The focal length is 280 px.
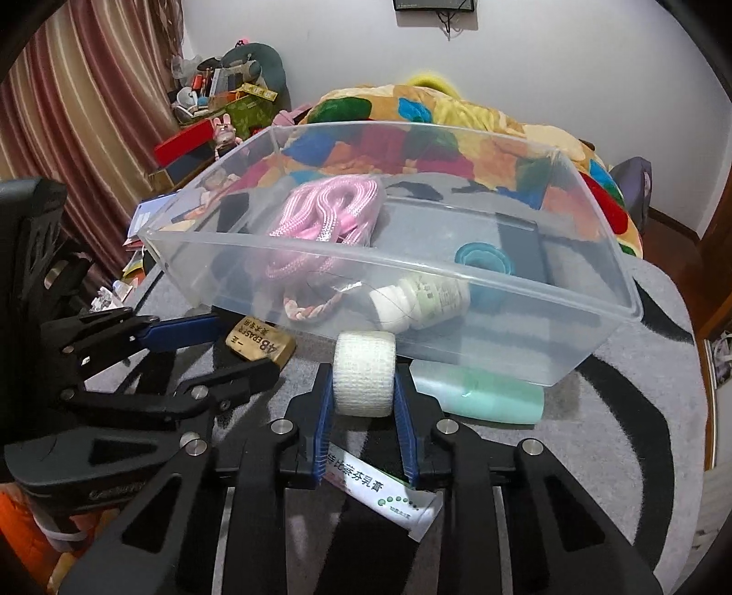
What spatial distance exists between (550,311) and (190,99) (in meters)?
2.095

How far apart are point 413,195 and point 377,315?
152 mm

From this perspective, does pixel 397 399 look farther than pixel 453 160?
No

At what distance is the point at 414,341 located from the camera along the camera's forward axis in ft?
0.417

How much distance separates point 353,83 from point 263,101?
0.535 m

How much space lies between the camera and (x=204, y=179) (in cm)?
16.7

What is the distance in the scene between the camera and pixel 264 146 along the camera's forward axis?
0.215 meters

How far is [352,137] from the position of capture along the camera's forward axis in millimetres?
203

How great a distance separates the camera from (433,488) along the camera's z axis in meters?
0.063

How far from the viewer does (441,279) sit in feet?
0.290

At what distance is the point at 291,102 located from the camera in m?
1.447

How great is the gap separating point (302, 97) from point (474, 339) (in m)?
1.881

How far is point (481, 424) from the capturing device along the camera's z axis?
0.118 m

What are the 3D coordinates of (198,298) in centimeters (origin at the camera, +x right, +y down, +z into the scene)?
(-11.6, -0.4, 18.2)

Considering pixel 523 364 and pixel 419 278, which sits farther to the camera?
pixel 523 364

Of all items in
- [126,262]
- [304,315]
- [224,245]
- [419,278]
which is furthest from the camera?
[126,262]

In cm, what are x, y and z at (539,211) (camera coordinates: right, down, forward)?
(15.2, -7.7, 19.4)

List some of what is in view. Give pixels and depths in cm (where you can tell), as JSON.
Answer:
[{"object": "braided ring", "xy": [311, 309]}, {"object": "grey mat", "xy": [618, 412]}, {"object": "white tube", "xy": [384, 494], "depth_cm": 9.5}, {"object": "pink rope", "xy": [320, 215]}, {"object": "mint-green bottle", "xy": [485, 396], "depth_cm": 11.5}, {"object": "white bottle", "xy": [421, 302], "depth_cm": 10.3}]
